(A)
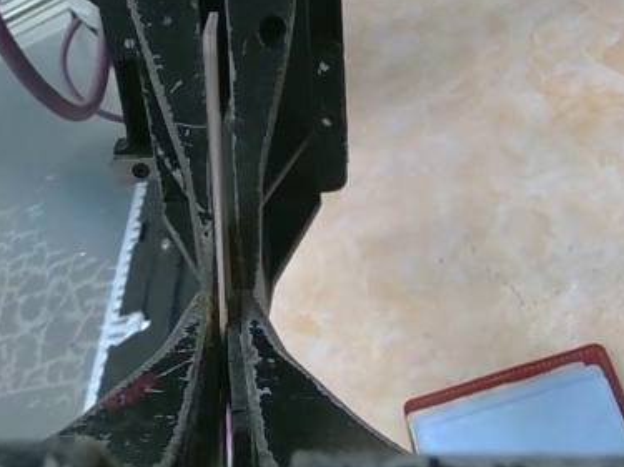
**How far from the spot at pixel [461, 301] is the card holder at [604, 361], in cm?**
8.3

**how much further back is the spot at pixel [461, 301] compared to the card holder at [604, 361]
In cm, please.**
5.7

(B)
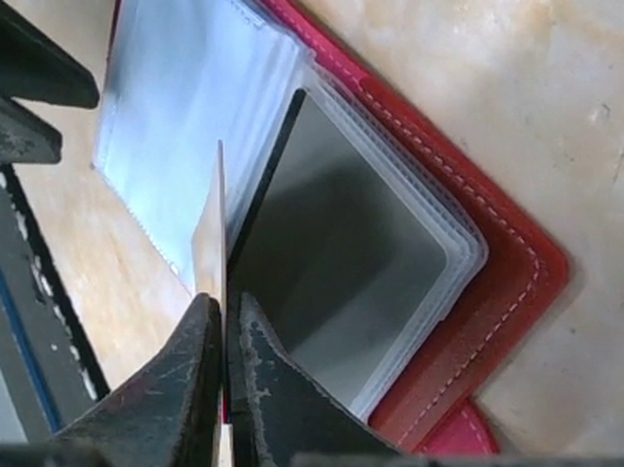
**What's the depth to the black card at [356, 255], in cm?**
15.4

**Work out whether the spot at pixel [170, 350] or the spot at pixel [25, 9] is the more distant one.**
spot at pixel [25, 9]

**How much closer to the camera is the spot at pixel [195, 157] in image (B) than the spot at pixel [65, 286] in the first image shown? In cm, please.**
38.4

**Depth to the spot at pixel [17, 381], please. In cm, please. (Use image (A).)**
55.0

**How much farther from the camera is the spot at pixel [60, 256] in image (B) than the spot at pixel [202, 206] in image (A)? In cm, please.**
15.4

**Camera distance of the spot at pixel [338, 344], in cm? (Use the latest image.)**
16.4

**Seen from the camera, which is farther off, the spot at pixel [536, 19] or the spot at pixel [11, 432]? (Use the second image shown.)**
spot at pixel [11, 432]

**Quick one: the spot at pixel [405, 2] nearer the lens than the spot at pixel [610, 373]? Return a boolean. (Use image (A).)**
False

